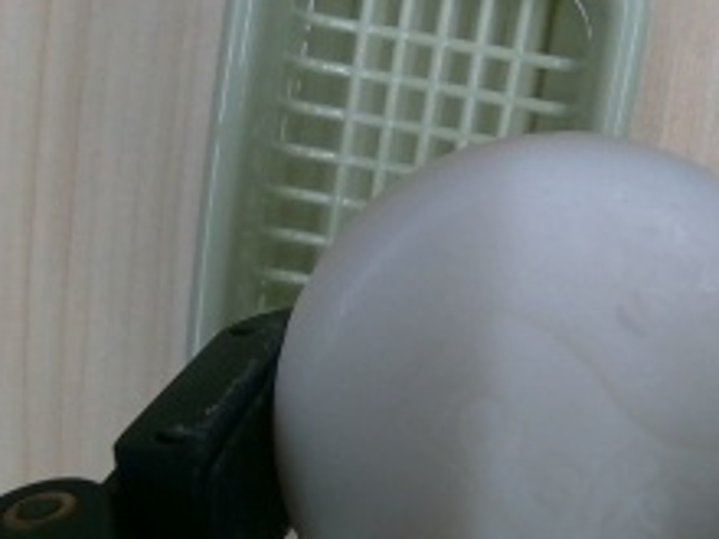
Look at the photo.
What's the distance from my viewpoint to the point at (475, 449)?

68 millimeters.

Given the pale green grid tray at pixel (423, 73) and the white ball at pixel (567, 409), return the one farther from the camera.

The pale green grid tray.

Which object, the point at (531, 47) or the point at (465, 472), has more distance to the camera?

The point at (531, 47).

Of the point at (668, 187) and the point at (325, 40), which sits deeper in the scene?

The point at (325, 40).

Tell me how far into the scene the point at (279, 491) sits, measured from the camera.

83 millimeters.

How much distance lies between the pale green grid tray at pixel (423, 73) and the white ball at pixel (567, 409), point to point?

113 millimeters.

